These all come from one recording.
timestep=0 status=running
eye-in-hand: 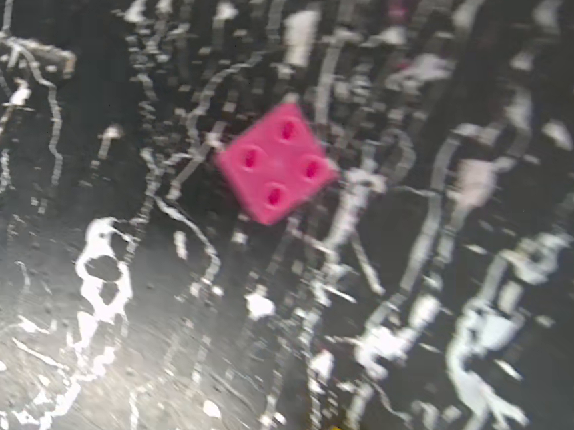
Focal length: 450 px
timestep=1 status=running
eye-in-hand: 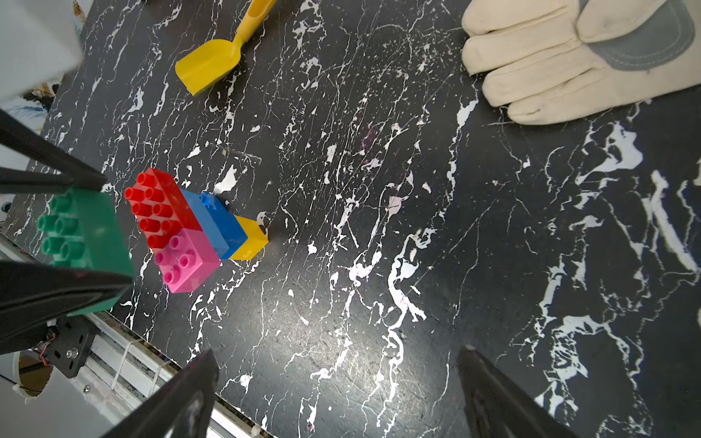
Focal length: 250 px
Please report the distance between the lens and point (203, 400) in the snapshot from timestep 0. 20.3 cm
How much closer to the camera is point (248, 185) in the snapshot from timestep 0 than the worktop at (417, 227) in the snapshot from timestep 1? 6.2 cm
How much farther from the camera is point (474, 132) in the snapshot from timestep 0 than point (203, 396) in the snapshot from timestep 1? 15.0 cm
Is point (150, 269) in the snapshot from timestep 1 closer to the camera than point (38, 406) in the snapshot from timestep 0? no
